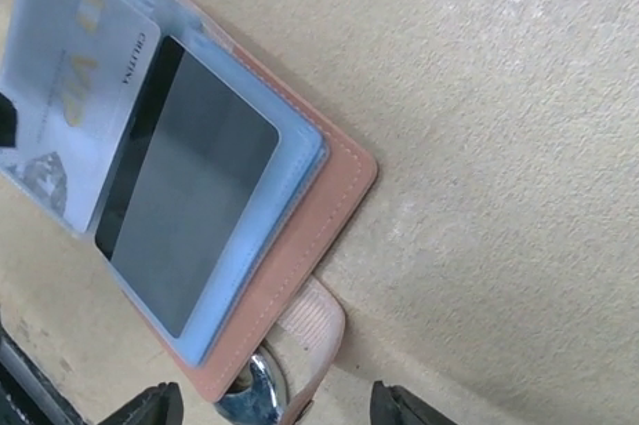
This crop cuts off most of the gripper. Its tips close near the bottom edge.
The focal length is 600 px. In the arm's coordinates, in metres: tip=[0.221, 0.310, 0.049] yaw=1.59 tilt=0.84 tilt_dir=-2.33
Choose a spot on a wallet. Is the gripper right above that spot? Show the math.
Wallet: at (177, 159)
Going straight down, the gripper lands at: (362, 367)
Gap right in the image: about -0.058 m
Gap up in the image: about 0.061 m
Image right, in the arm's axes = (cos(yaw), sin(yaw)) = (cos(1.59), sin(1.59)) = (-0.019, 1.000)
Image up, in the arm's axes = (-sin(yaw), cos(yaw)) = (-1.000, -0.019)
Move = gap right * image right + gap up * image up = -0.058 * (-0.019, 1.000) + 0.061 * (-1.000, -0.019) = (-0.060, -0.059) m
New position = tip + move = (0.221, 0.310) + (-0.060, -0.059) = (0.161, 0.251) m
Length of the move = sqrt((-0.060)^2 + (-0.059)^2) = 0.084 m
Lined up (within 0.02 m)? 0.084 >= 0.02, so no
